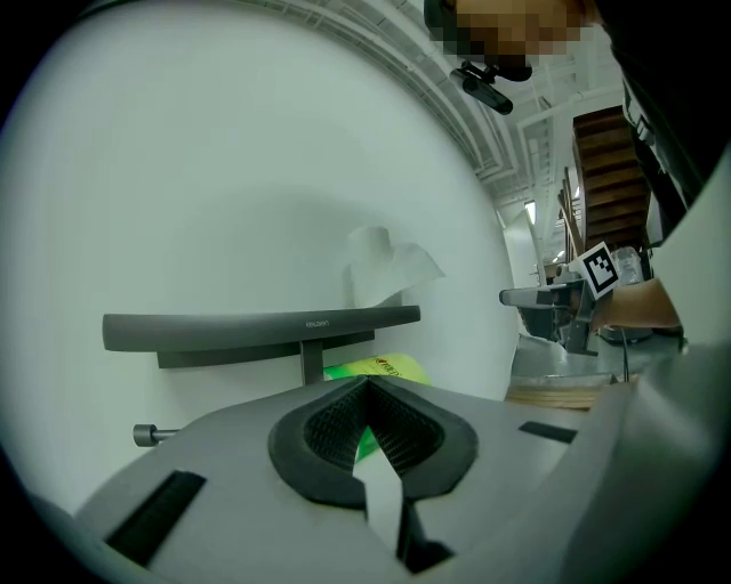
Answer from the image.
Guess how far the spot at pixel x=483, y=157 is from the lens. 153 cm
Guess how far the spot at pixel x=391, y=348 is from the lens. 30 cm
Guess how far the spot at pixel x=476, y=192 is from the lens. 130 cm
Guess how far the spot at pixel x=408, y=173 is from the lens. 45 cm
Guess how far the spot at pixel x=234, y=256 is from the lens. 17 cm
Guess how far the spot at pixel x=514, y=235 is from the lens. 259 cm
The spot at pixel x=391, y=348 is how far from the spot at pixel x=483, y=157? 251 cm
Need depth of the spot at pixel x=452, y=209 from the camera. 66 cm
